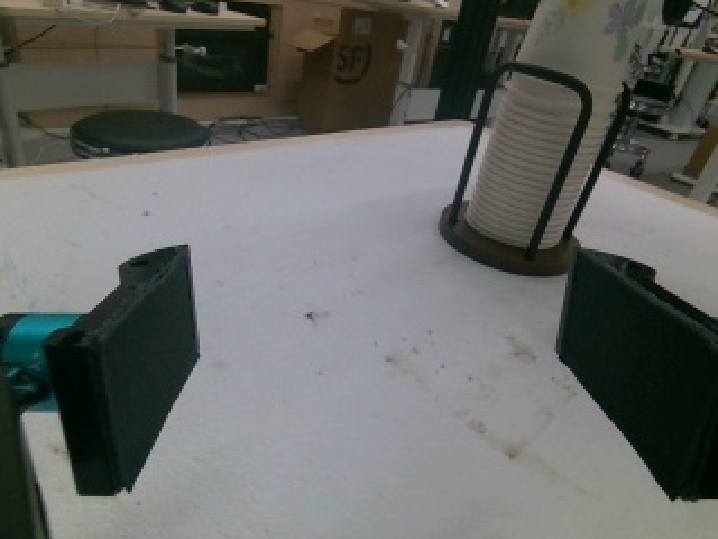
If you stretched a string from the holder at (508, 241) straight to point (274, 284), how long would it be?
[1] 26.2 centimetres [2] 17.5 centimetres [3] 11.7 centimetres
[2]
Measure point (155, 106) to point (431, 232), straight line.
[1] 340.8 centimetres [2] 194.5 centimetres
[2]
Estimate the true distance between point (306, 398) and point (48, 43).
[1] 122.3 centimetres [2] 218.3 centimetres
[2]
